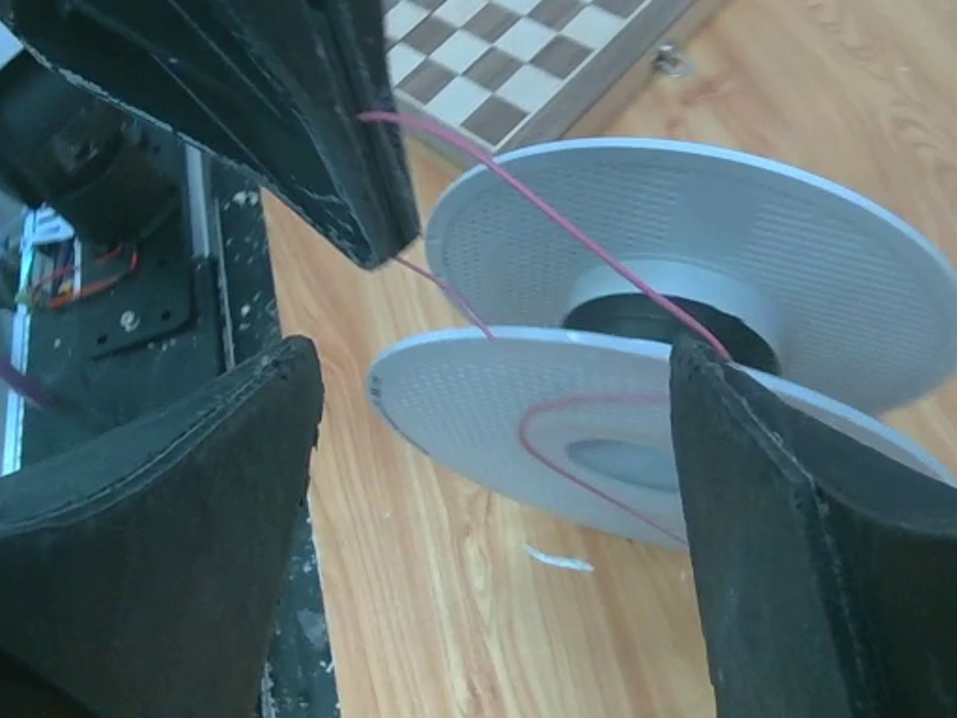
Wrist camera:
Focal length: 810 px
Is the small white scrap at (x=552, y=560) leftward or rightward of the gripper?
Right, as far as I can tell.

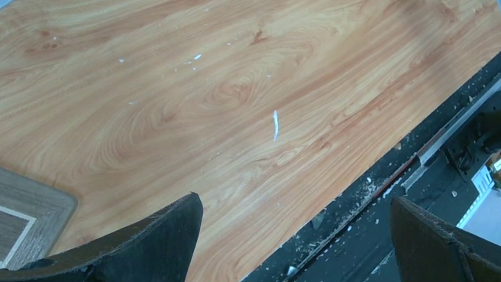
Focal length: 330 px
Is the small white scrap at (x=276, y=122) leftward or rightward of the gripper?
Left, as far as I can tell.

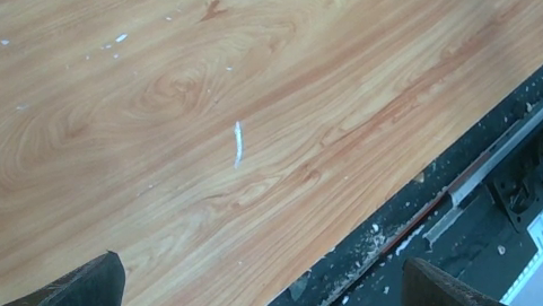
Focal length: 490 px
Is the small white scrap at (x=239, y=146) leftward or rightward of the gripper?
Left, as far as I can tell.

